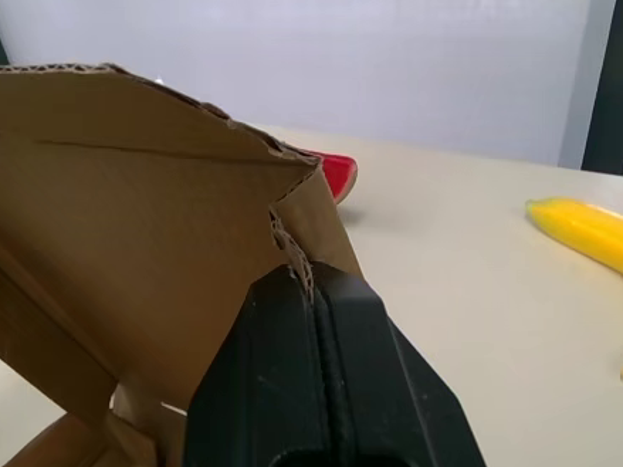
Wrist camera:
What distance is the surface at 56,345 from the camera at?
9.9 inches.
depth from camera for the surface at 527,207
19.2 inches.
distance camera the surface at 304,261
3.4 inches.
